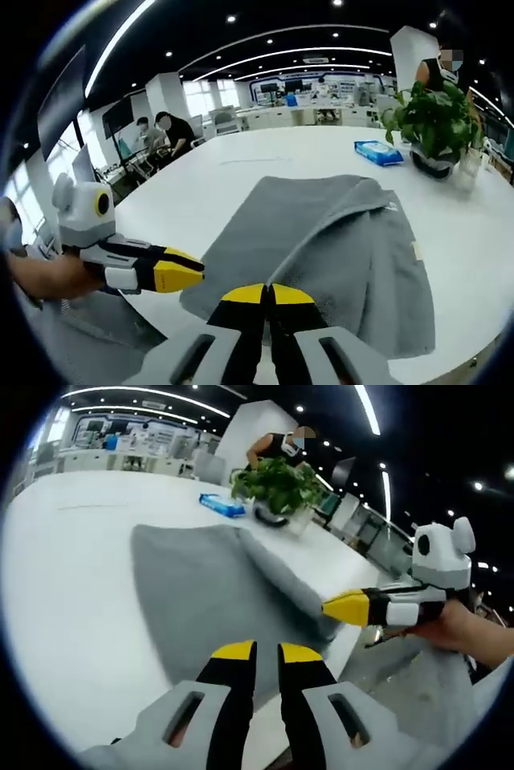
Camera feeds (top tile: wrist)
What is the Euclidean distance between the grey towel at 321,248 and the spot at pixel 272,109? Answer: roughly 2.848m
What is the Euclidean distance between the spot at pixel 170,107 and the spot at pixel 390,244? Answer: roughly 4.050m
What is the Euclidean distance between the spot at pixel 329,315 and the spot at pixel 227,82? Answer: roughly 7.010m
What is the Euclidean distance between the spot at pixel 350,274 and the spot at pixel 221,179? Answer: roughly 0.448m
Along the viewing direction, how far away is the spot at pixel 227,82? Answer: Roughly 5.106m.
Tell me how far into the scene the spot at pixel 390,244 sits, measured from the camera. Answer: Looks like 0.203m.
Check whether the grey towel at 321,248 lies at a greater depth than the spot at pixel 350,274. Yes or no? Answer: Yes
